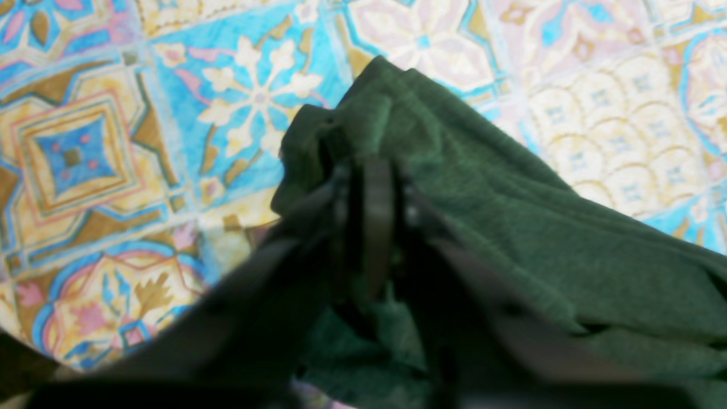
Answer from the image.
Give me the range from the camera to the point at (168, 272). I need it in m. Roughly 0.165 m.
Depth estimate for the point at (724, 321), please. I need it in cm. Maybe 16.9 cm.
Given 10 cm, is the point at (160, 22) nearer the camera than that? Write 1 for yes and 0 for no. 0
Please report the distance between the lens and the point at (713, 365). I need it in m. Approximately 0.166 m.
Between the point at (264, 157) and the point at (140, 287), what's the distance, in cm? It's about 8.5 cm.
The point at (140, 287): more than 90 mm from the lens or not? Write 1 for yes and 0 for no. 1
